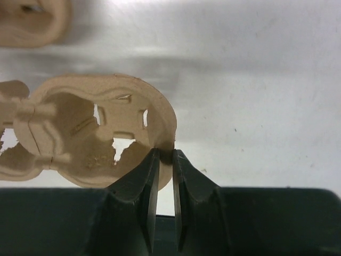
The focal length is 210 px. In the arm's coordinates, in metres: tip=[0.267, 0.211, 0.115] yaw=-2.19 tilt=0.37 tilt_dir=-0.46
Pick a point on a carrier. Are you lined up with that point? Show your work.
Carrier: at (96, 123)
Spot straight below the gripper: (165, 153)
Offset right in the picture ≈ -0.064 m
Offset up in the picture ≈ 0.004 m
Picture right, in the arm's axes = (cos(yaw), sin(yaw)) = (cos(-2.19), sin(-2.19)) = (-0.580, -0.814)
Picture up, in the arm's axes = (-sin(yaw), cos(yaw)) = (0.814, -0.580)
Move = offset right × picture right + offset up × picture up = -0.064 × (-0.580, -0.814) + 0.004 × (0.814, -0.580) = (0.040, 0.050) m
Target = tip + move = (0.267, 0.211) + (0.040, 0.050) = (0.307, 0.261) m
Length of the move = √(0.040² + 0.050²) = 0.064 m
Lined up (within 0.02 m)? 0.064 ≥ 0.02, so no
